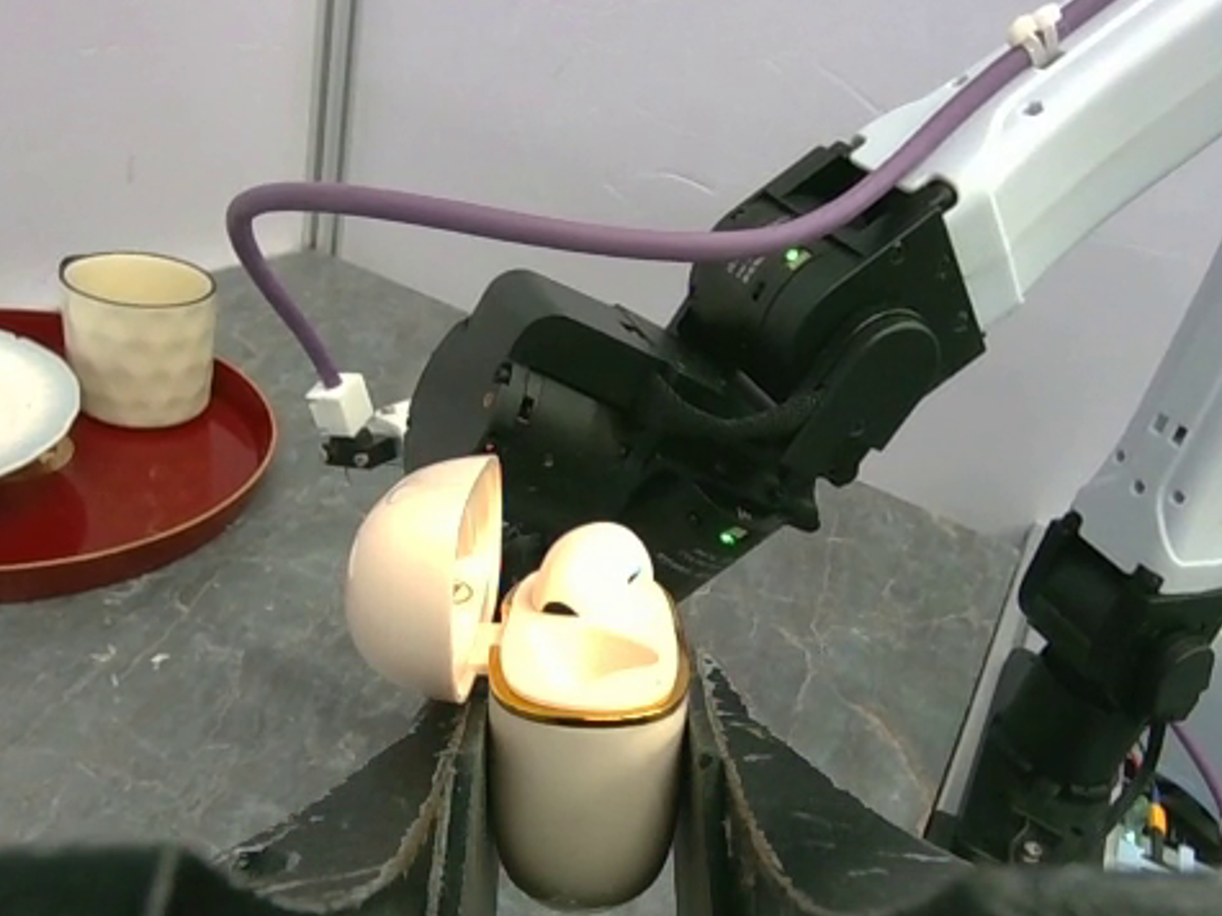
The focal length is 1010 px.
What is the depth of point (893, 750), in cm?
54.4
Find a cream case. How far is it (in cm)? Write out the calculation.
Pixel: (582, 657)
Opposite edges: (416, 472), (667, 846)
Apparent span = sqrt((667 - 416)^2 + (846 - 472)^2) = 450 px
Physical span ≈ 5.2 cm
Depth = focal length * physical span / apparent span = 1010 * 5.2 / 450 = 11.7 cm
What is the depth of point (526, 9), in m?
0.829
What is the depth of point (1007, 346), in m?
0.757
